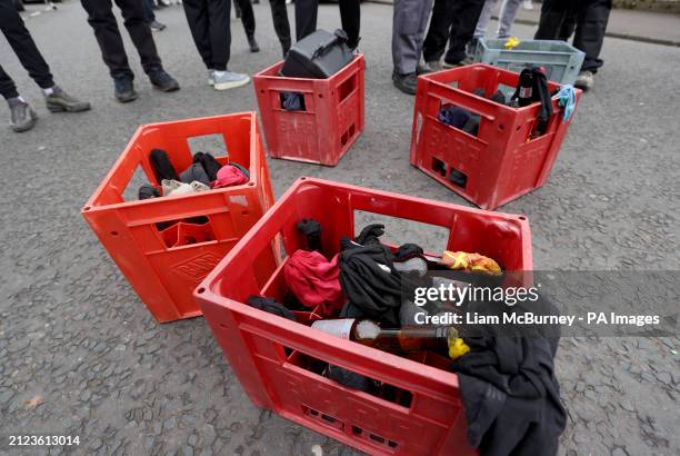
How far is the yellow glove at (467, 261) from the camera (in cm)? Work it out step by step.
Opposite edges: (440, 260), (500, 267)
Physical size ≈ 16.8 cm
Apparent size = sqrt((500 - 440)^2 + (267 - 260)^2) = 60 px
Focal length ≈ 350 px
Depth = focal length * physical size / apparent size = 350 * 16.8 / 60 = 98.0 cm
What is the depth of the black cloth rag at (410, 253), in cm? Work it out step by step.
Opposite edges: (393, 255), (423, 249)
Physical size ≈ 9.1 cm
Apparent size = sqrt((423 - 393)^2 + (255 - 249)^2) = 31 px
Depth = focal length * physical size / apparent size = 350 * 9.1 / 31 = 102.7 cm
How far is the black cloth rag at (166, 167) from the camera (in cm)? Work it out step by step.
Opposite edges: (153, 149), (169, 180)
Physical size ≈ 14.1 cm
Apparent size = sqrt((169 - 153)^2 + (180 - 149)^2) = 35 px
Depth = focal length * physical size / apparent size = 350 * 14.1 / 35 = 141.0 cm
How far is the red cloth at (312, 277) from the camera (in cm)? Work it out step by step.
Opposite edges: (315, 251), (315, 312)
Physical size ≈ 18.9 cm
Apparent size = 312 - 251 = 61 px
Depth = focal length * physical size / apparent size = 350 * 18.9 / 61 = 108.4 cm
